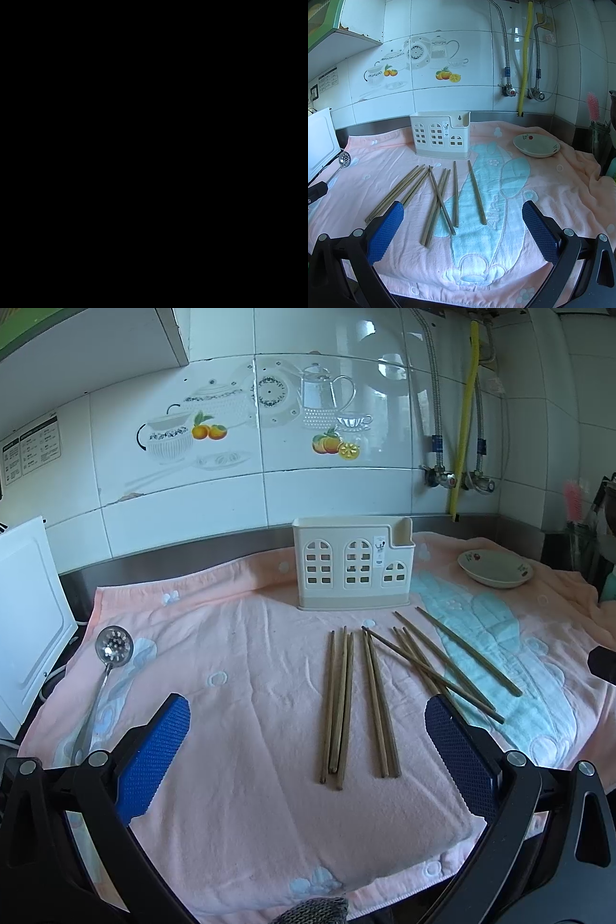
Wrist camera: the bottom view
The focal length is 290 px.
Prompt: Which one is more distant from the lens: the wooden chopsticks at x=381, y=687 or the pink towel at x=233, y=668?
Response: The pink towel.

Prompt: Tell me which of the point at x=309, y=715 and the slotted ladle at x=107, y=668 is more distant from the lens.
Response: The slotted ladle at x=107, y=668.

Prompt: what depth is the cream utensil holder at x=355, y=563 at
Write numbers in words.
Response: Four hundred forty-one millimetres.

